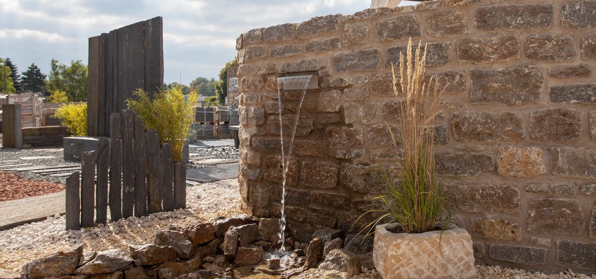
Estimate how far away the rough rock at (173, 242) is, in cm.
317.2
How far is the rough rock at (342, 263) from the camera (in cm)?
280.9
